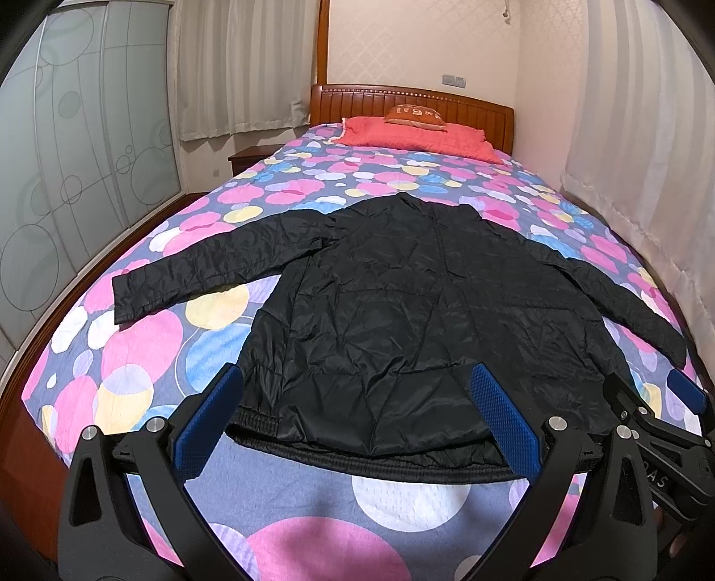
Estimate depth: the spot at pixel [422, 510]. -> About 173 mm
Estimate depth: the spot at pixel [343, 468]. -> About 204 mm
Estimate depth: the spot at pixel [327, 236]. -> About 467 mm
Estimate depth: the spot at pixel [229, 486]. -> About 178 mm
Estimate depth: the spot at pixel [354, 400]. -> About 253 mm
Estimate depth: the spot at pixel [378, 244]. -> About 477 mm
